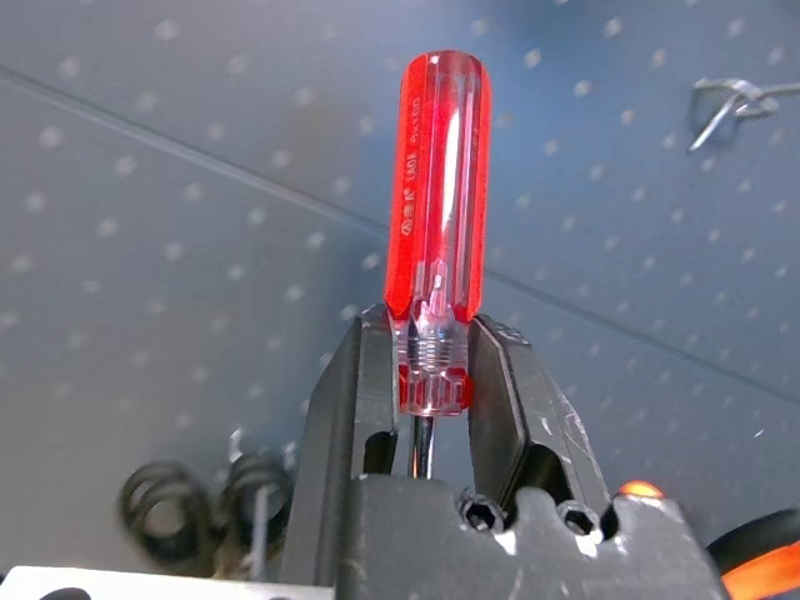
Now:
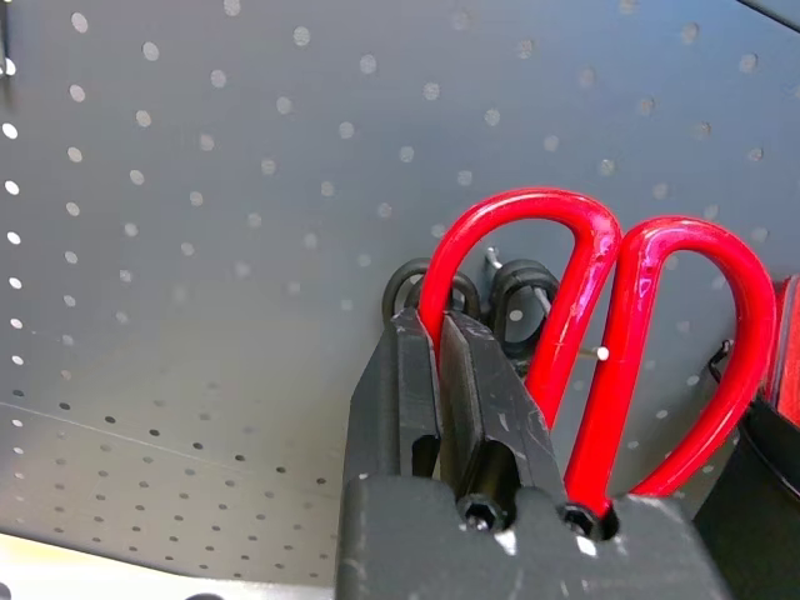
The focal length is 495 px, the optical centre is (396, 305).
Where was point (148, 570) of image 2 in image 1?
out of view
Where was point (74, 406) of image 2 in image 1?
out of view
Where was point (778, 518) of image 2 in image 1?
out of view
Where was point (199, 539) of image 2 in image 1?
out of view
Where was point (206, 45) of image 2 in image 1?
out of view
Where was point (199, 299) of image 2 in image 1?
out of view
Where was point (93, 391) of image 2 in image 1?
out of view
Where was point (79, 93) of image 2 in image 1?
out of view
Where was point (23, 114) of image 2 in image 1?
out of view
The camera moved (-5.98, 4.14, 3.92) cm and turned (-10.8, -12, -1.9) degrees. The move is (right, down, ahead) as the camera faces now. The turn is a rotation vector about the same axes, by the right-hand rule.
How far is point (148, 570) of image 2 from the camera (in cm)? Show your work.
Match in image 1: out of view, so can't triangulate
Estimated depth ≈ 33.4 cm
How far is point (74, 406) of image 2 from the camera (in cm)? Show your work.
Match in image 1: out of view, so can't triangulate
Estimated depth ≈ 25.9 cm
